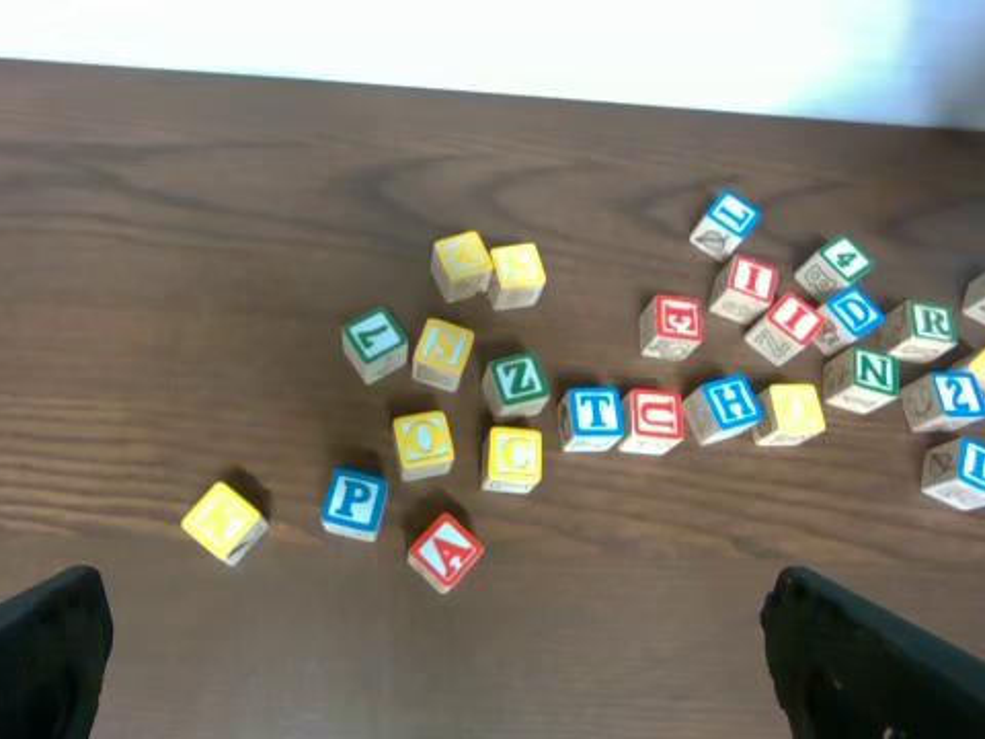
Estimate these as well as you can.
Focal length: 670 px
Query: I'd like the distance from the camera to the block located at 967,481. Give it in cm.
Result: 38.9
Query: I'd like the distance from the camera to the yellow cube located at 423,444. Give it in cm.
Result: 37.3
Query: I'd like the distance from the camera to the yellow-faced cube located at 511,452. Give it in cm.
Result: 37.5
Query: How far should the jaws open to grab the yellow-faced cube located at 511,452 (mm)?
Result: 31
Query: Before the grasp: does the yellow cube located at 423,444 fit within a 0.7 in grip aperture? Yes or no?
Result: no
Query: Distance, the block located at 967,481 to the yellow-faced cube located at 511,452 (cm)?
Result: 27.2
